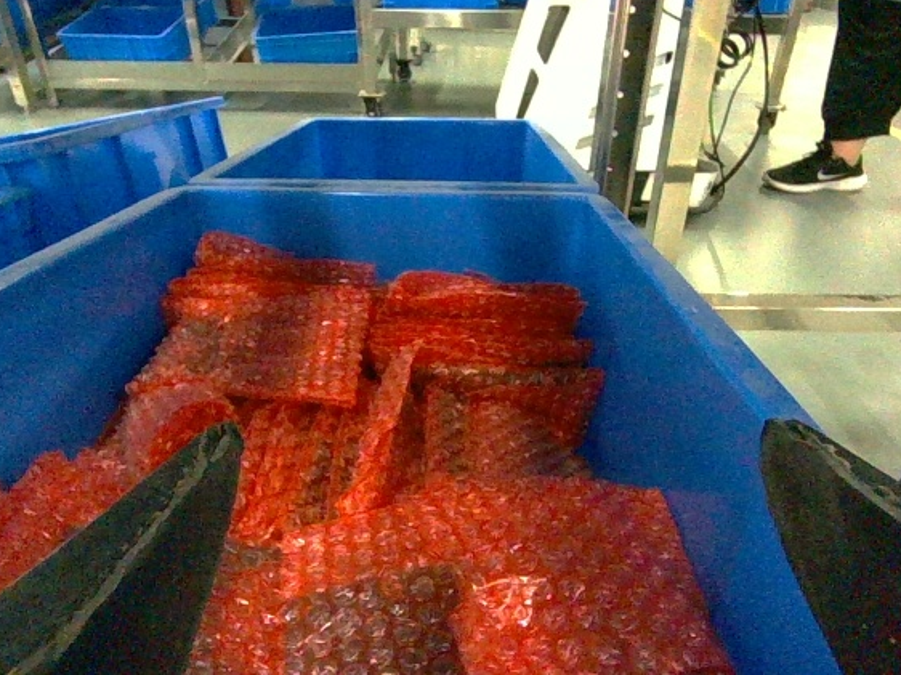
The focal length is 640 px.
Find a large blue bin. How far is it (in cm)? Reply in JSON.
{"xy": [480, 154], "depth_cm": 96.9}
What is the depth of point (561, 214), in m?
0.520
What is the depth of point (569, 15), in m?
1.459
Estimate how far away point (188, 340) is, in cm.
42.2
